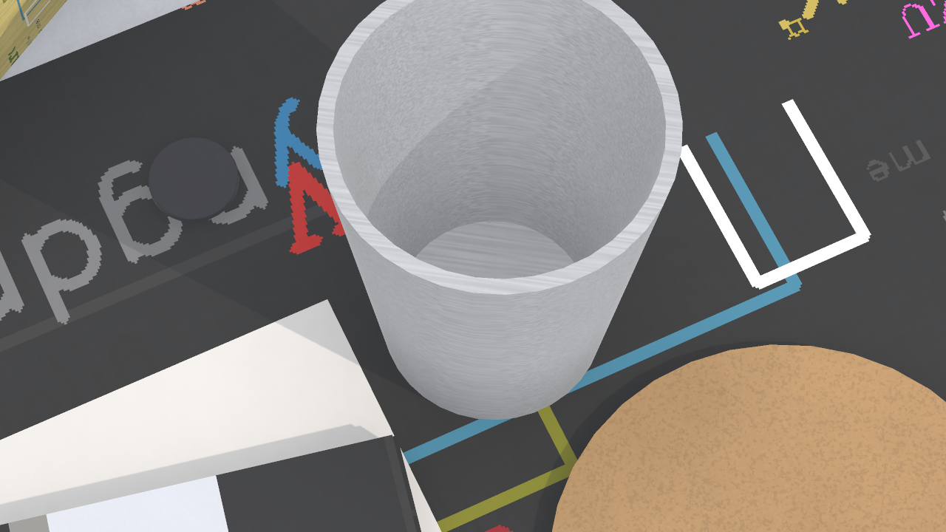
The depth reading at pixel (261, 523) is 558 mm.
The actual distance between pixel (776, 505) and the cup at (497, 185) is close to 87 mm.
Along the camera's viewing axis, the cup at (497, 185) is 579 mm out.
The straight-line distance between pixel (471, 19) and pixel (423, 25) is 10 mm.
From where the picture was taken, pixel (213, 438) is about 576 mm away.
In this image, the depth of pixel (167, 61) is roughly 610 mm.
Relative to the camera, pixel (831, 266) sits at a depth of 592 mm.
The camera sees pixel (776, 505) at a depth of 567 mm.
